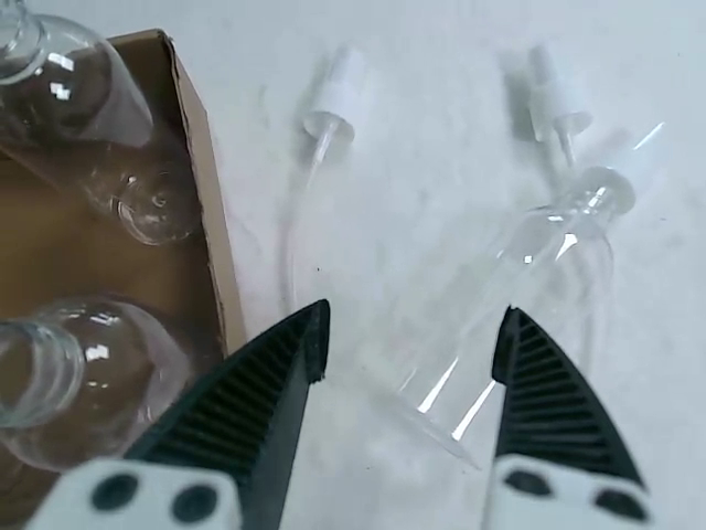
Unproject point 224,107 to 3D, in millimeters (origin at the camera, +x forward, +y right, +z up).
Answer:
(250, -72, 79)

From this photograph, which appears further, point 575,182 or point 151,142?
point 575,182

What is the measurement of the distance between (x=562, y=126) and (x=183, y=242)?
0.180 m

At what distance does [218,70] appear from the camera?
25.7 centimetres

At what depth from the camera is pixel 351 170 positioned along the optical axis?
238mm

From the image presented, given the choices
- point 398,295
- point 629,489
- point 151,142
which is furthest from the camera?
point 398,295

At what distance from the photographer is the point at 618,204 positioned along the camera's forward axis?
0.733 feet

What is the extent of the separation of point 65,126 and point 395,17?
189 mm

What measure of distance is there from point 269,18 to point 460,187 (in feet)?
0.460

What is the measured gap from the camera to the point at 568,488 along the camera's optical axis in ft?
0.245

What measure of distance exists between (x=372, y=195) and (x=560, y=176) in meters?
0.089

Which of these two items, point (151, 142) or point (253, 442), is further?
point (151, 142)

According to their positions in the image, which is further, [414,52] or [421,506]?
[414,52]

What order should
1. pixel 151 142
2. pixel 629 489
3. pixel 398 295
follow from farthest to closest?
1. pixel 398 295
2. pixel 151 142
3. pixel 629 489

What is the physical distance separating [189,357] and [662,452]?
0.183m

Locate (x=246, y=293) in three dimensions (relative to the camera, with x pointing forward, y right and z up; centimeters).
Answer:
(21.9, -5.3, -1.2)

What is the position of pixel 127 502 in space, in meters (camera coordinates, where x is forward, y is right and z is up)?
(0.068, -0.033, -0.033)

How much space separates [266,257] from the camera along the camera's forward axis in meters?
0.224

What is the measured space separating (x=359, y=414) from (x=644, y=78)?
0.717ft

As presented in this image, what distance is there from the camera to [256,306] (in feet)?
0.712

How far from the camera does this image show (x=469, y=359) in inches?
8.23

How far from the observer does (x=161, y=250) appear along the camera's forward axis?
221 mm

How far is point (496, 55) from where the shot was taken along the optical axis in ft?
0.849
